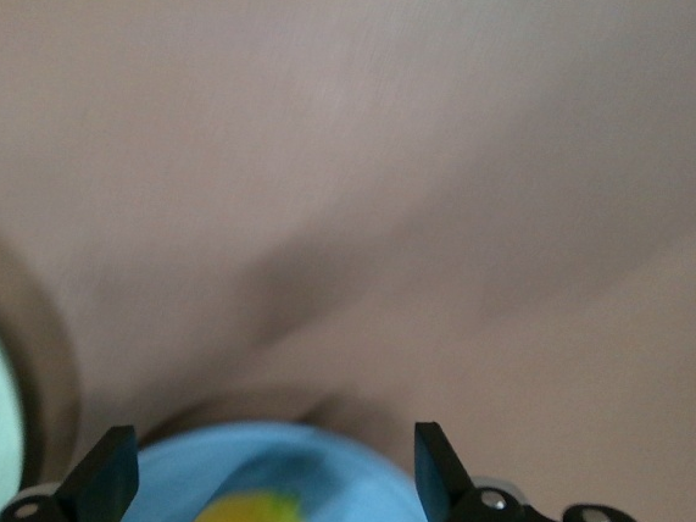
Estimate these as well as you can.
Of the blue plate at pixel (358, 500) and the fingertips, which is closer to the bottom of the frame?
the blue plate at pixel (358, 500)
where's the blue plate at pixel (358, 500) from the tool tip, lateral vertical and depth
right by 3.5 centimetres, then down by 6.4 centimetres, then forward by 5.4 centimetres
